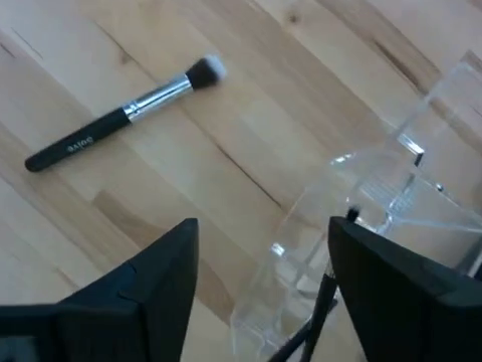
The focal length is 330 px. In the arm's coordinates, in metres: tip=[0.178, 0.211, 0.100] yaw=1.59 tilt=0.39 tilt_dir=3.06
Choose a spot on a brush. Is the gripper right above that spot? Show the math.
Brush: pixel (206, 73)
Spot straight below the gripper: (247, 210)
Error right in the picture ≈ -0.028 m
Error up in the picture ≈ 0.090 m
Picture right, in the arm's axes = (cos(yaw), sin(yaw)) = (cos(1.59), sin(1.59)) = (-0.019, 1.000)
Picture up, in the arm's axes = (-sin(yaw), cos(yaw)) = (-1.000, -0.019)
Move = error right × picture right + error up × picture up = -0.028 × (-0.019, 1.000) + 0.090 × (-1.000, -0.019) = (-0.089, -0.030) m
New position = tip + move = (0.178, 0.211) + (-0.089, -0.030) = (0.089, 0.181) m
Distance to move = √((-0.089)² + (-0.030)²) = 0.094 m
Lined up (within 0.02 m)? 0.094 ≥ 0.02, so no
